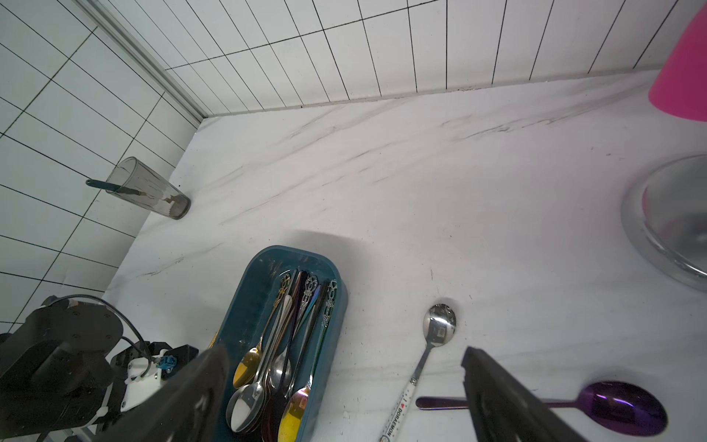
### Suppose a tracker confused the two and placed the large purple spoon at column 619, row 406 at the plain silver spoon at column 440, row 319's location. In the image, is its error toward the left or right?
Left.

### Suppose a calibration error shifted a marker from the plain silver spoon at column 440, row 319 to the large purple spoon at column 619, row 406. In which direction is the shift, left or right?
Right.

